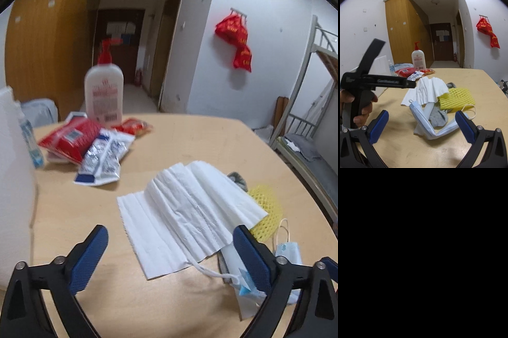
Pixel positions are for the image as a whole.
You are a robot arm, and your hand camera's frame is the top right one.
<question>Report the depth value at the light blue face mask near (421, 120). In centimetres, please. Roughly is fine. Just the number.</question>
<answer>13</answer>
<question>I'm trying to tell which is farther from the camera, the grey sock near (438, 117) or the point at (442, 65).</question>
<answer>point at (442, 65)</answer>
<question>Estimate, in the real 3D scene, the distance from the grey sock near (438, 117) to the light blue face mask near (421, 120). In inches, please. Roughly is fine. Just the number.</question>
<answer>2</answer>
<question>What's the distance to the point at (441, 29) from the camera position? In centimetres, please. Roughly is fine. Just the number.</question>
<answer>319</answer>
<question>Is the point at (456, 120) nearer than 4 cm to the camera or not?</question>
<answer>Nope.</answer>
